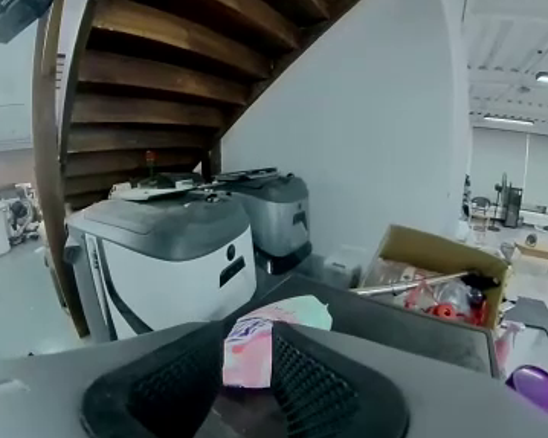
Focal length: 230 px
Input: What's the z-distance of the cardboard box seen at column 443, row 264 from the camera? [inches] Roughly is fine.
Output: The cardboard box seen at column 443, row 264 sits about 35 in away.
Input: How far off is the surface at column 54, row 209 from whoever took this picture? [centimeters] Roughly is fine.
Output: The surface at column 54, row 209 sits about 103 cm away.
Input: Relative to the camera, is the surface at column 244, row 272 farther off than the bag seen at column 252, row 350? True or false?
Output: True
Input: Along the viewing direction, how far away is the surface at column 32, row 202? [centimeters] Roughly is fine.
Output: It's about 272 cm away.
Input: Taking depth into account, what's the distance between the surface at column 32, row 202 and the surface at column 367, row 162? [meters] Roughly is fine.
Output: roughly 4.90 m
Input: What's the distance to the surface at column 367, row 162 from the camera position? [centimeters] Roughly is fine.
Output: It's 135 cm away.
